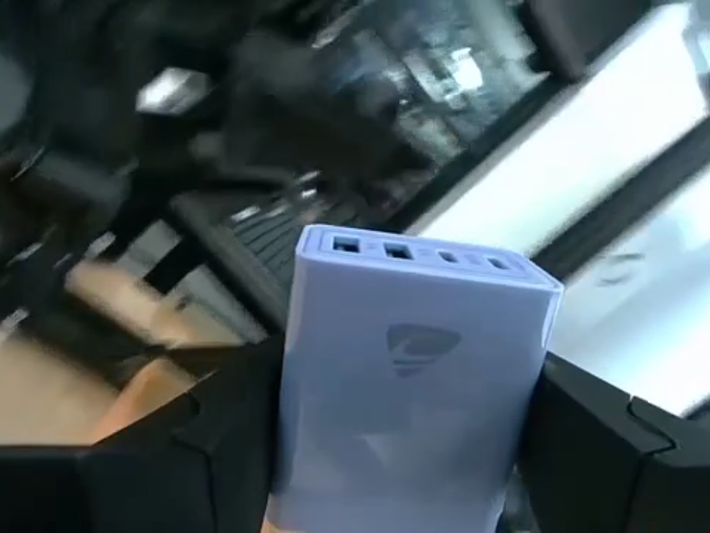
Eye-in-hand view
Q: Who's farther from the camera here, point (28, 412) or the pale blue charger block at (414, 376)? Answer in JSON.
A: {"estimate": "point (28, 412)"}
Q: Which has the larger distance to the camera, point (349, 262) or point (231, 145)? Answer in JSON.
A: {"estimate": "point (231, 145)"}
Q: Between point (576, 27) and point (494, 323), which is nearer the lens? Answer in JSON.
A: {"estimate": "point (494, 323)"}
Q: How far from the camera would you say point (648, 347) is? [mm] No need to be exact. Answer in JSON.
A: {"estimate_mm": 2693}
Q: distance camera point (441, 338)
[mm] No need to be exact. Answer in JSON.
A: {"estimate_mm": 81}
Q: how far away is the pale blue charger block at (414, 376) from point (441, 338)
[mm] No need to be exact. Answer in JSON.
A: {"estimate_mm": 8}
